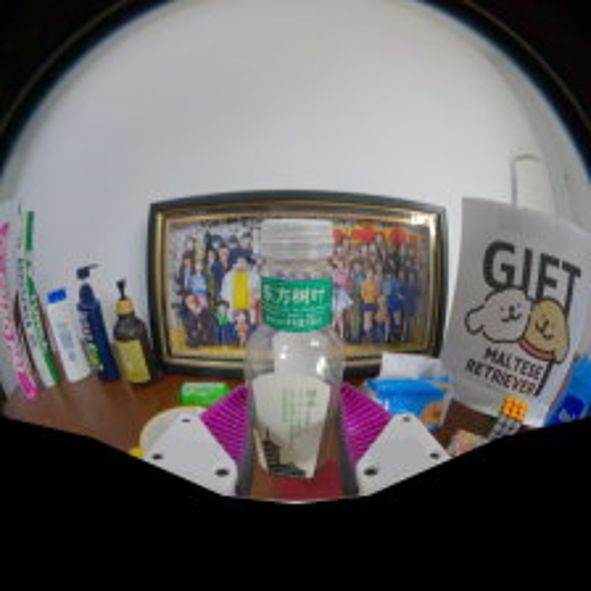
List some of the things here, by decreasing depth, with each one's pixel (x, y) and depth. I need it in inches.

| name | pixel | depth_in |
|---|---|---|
| framed group photo | [207, 262] | 15.6 |
| green box | [193, 394] | 12.8 |
| brown pump bottle | [130, 336] | 12.6 |
| blue tissue pack | [399, 397] | 10.4 |

